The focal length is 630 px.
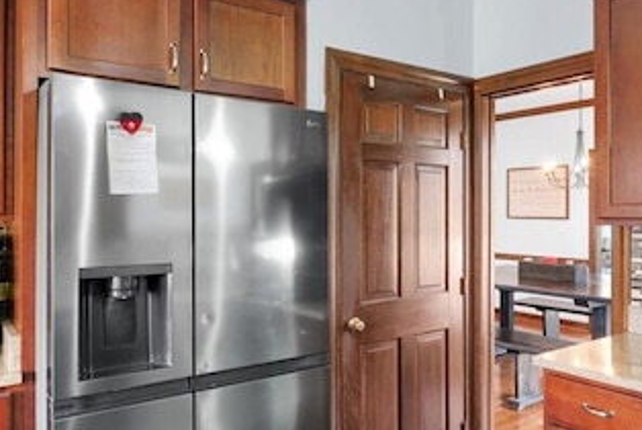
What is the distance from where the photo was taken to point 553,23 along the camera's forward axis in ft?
9.30

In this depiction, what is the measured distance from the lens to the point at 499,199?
25.5 ft

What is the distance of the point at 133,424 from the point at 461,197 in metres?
1.87

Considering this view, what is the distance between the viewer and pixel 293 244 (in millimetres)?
2378

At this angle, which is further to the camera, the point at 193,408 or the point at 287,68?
the point at 287,68

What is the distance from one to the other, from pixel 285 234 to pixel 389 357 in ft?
3.24

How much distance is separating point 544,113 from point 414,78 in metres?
4.48

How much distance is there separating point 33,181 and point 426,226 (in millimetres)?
1708

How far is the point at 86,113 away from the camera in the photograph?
79.8 inches

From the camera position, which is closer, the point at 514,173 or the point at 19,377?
the point at 19,377

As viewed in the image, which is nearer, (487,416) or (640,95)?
(640,95)

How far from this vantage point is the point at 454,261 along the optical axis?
10.5 ft

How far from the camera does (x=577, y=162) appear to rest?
6181 millimetres

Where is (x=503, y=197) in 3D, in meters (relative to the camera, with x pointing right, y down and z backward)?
(2.34, -0.22, -7.68)

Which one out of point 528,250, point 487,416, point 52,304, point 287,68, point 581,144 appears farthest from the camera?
point 528,250

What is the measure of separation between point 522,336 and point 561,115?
335 cm

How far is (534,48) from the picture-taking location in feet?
9.59

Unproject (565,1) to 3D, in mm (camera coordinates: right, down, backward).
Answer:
(1143, -997, -2776)

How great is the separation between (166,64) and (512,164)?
19.4 ft

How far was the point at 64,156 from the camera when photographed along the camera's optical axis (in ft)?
6.56

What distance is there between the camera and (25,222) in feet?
7.17

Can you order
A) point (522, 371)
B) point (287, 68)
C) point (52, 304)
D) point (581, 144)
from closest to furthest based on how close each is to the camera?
1. point (52, 304)
2. point (287, 68)
3. point (522, 371)
4. point (581, 144)

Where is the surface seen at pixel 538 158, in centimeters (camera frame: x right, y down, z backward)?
(261, -67, -717)
